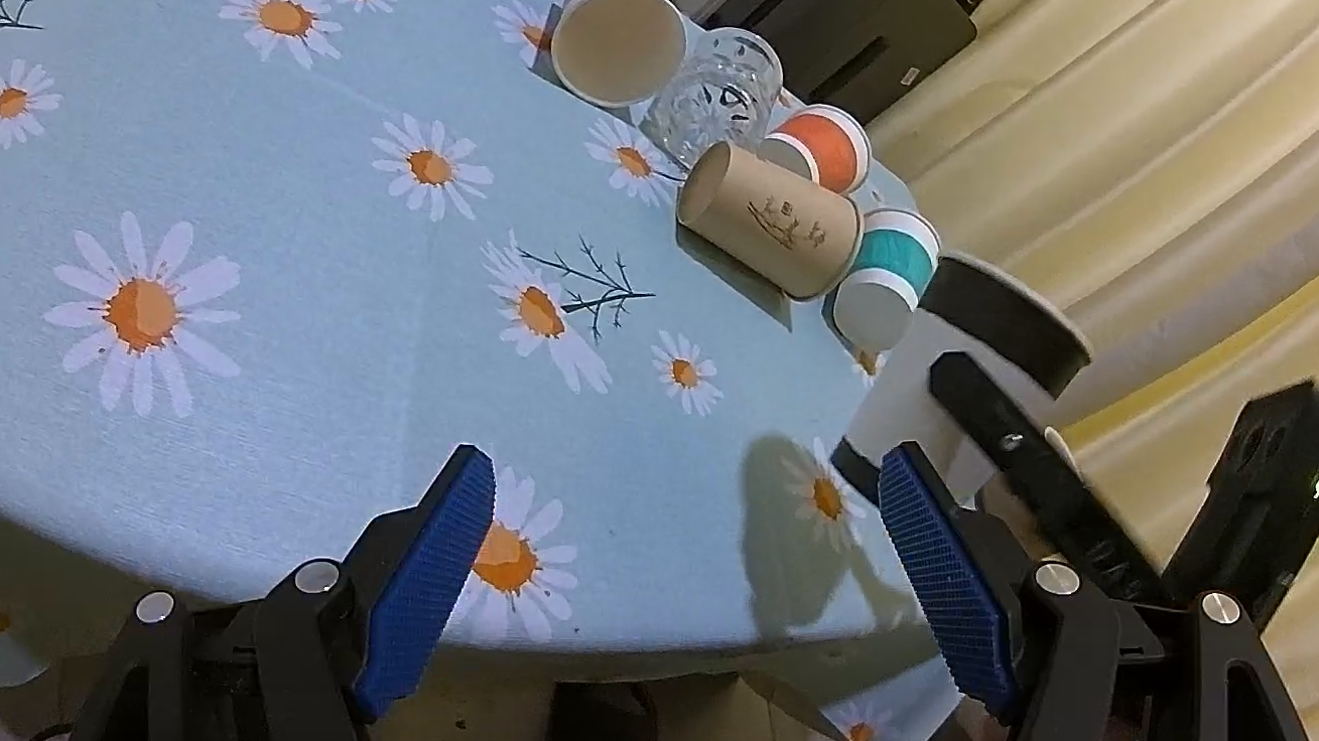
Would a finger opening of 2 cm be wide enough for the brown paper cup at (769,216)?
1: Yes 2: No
2
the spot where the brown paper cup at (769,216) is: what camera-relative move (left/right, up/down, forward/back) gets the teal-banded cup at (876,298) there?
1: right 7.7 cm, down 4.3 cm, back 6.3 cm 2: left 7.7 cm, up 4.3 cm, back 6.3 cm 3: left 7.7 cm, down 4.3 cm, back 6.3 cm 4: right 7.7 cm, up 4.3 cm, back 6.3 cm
2
